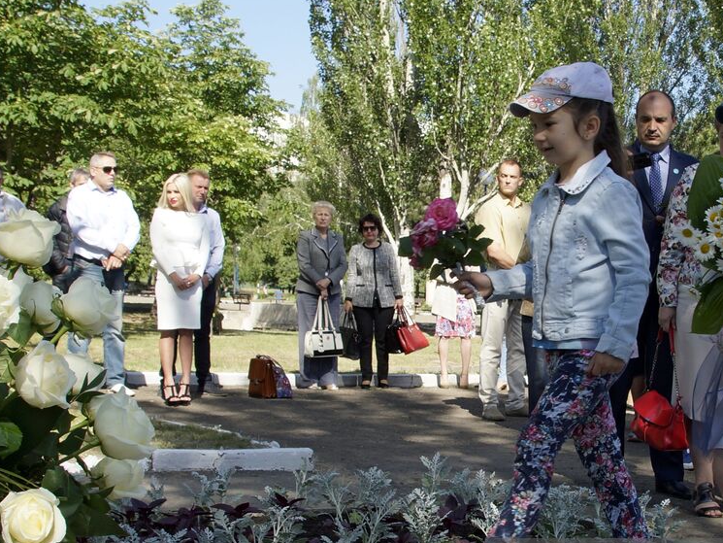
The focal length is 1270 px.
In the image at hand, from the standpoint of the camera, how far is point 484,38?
32796 mm

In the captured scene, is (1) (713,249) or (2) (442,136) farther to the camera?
(2) (442,136)

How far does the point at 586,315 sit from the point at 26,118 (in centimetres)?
2454

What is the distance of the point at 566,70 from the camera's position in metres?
5.12

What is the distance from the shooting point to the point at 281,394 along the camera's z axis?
45.4ft

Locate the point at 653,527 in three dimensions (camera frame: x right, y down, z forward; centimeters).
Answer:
(135, 119, 581)

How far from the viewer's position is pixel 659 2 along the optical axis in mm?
38037

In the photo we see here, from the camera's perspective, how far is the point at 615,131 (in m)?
5.29

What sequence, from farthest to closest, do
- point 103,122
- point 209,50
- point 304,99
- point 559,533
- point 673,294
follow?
point 304,99 > point 209,50 > point 103,122 > point 673,294 > point 559,533

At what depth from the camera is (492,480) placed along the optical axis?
631cm

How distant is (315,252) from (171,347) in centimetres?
270

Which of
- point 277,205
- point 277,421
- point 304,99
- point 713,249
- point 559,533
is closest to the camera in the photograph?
point 713,249

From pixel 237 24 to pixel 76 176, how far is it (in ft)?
106

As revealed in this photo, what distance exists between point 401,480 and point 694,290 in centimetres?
414

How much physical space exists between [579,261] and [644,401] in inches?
82.9

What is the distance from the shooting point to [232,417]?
1195 centimetres

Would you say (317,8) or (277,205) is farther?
(277,205)

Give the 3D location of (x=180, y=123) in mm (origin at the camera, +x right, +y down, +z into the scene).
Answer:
(-5075, -4140, 35931)

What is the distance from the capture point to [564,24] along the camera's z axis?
3555 centimetres

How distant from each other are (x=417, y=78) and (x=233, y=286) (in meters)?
32.9

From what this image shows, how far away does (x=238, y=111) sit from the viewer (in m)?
43.3

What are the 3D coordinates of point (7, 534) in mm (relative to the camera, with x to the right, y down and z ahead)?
(-845, 629, 3095)

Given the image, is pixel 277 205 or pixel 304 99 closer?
pixel 277 205
